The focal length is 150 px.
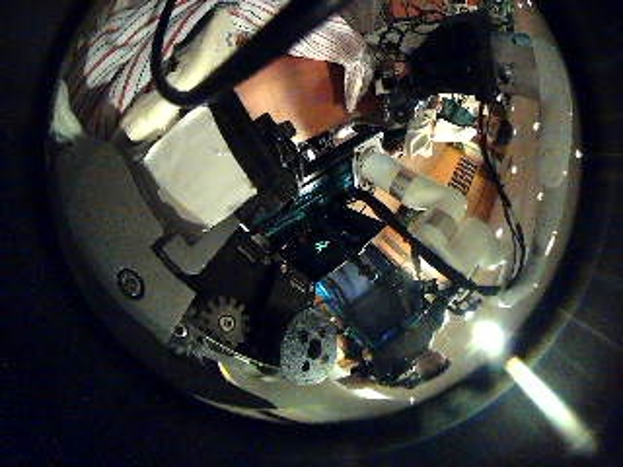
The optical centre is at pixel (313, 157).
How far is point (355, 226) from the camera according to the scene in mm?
424

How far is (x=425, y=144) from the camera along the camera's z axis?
71.2 centimetres

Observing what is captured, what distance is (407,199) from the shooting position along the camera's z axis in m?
0.318

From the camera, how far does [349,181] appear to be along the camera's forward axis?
46.6cm

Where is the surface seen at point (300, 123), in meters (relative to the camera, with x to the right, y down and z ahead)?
(-0.020, -0.052, 0.221)

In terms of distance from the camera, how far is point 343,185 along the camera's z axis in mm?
457

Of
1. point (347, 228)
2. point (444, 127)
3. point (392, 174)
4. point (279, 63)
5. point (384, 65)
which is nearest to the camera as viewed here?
point (279, 63)

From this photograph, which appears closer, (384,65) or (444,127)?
(384,65)

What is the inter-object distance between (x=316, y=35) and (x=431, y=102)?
96.9cm

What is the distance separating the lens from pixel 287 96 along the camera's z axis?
0.624ft

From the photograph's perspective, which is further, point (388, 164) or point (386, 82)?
point (388, 164)

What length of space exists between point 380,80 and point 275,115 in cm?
21.3

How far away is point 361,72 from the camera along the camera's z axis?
21.6 cm

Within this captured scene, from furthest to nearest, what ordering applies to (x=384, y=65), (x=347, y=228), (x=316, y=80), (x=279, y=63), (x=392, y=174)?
(x=347, y=228), (x=392, y=174), (x=384, y=65), (x=316, y=80), (x=279, y=63)

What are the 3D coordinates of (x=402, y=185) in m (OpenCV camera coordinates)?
(0.221, 0.071, 0.332)

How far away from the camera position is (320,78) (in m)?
0.203

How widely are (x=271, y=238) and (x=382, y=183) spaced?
1.144ft

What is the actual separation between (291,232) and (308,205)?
0.110m

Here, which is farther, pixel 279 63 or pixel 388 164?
pixel 388 164

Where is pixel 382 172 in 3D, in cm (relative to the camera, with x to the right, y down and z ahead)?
(18.9, 4.0, 38.2)

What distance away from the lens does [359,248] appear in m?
0.343

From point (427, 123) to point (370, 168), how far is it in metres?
0.589

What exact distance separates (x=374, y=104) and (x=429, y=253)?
0.336 metres
